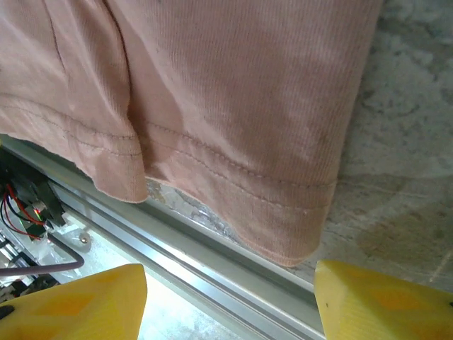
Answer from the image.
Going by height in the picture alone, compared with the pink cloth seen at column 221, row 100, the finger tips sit lower.
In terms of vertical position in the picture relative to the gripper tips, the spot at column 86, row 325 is further down.
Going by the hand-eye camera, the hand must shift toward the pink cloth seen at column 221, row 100 up.
